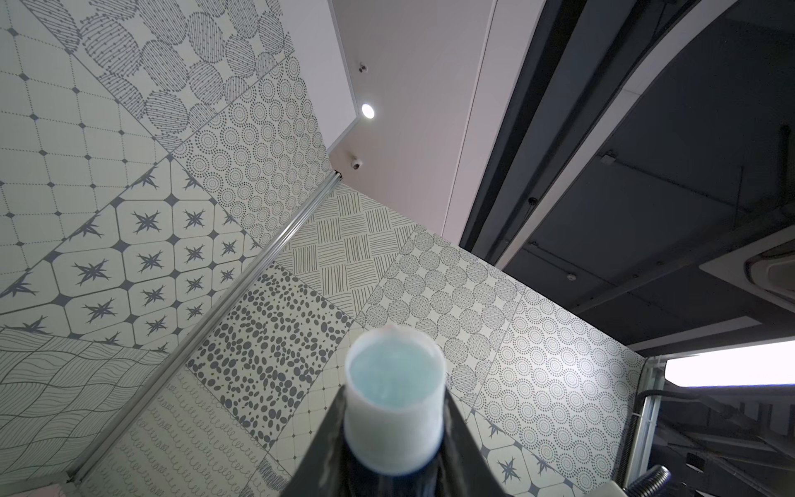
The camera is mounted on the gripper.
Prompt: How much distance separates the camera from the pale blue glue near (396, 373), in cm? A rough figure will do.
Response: 7 centimeters

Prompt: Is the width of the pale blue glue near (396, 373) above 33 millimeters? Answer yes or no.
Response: no

